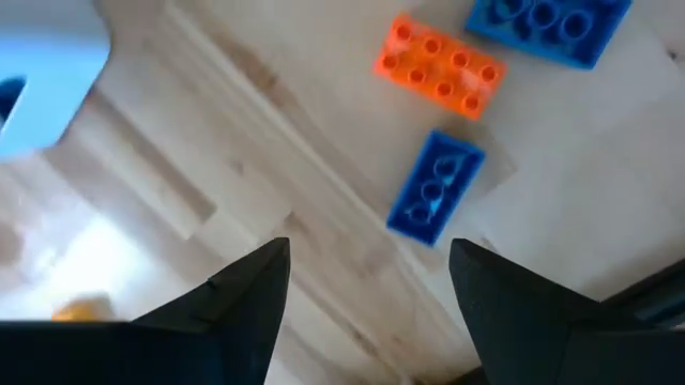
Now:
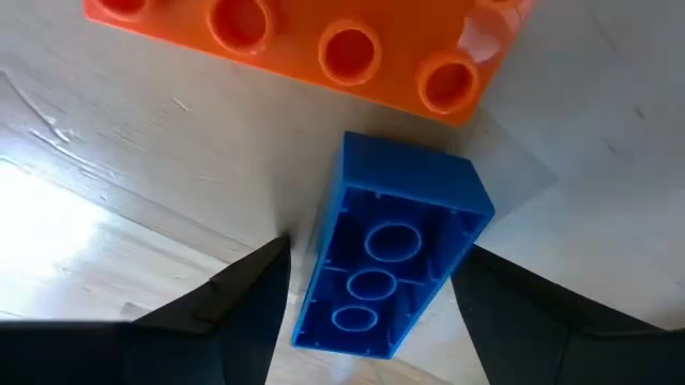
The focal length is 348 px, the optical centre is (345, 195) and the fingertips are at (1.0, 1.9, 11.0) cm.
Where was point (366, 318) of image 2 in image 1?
[424, 219]
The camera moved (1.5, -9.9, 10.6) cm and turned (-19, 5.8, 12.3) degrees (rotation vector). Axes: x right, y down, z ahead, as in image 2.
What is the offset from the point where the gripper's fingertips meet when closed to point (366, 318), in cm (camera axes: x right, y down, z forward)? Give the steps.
In image 1: (424, 219)
Lens distortion: small
Without the rotation = (424, 219) rotated by (19, -5.8, -12.3) degrees = (381, 89)
Parallax in y = 89 - 318 = -229 px
Pixels from centre = 89 - 195 = -106 px
Depth = (focal length * move down - pixels from centre * move ahead) / parallax = (348 * (-9.9) - (-106) * 10.6) / (-229) = (-3445.2 - (-1123.6)) / (-229) = -2321.6 / (-229) = 10.1 cm
Right of the camera = (x - centre x) * depth / focal length = (366 - 345) * 10.1 / 348 = 0.6 cm
Down from the camera = (y - centre y) * depth / focal length = (318 - 195) * 10.1 / 348 = 3.6 cm
Offset = (right, down, depth) - fingertips = (0.6, 3.6, 10.1) - (1.0, 1.9, 11.0) = (-0.4, 1.7, -0.9) cm
Would the fingertips close on that exact spot? maybe
